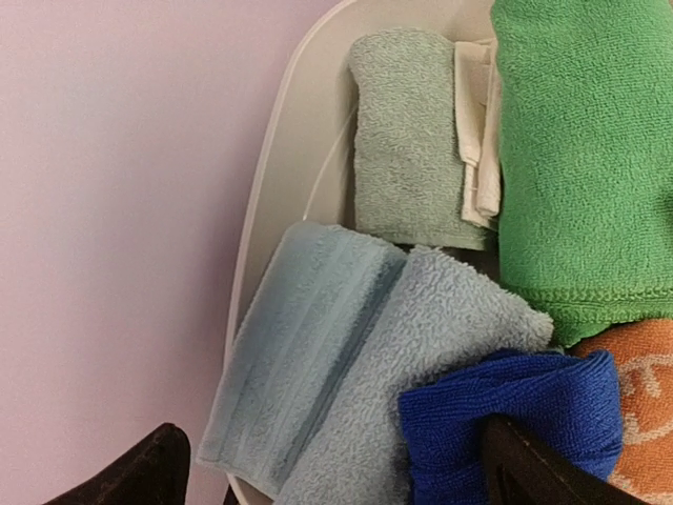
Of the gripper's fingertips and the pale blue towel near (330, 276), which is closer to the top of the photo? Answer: the pale blue towel near (330, 276)
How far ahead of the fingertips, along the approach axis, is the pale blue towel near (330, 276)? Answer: 8.7 centimetres
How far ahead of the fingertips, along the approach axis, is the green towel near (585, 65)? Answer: 5.4 centimetres
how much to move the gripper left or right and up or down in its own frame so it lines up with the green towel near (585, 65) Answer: right: 9.2 centimetres, up: 11.1 centimetres
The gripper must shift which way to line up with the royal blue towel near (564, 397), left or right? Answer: right
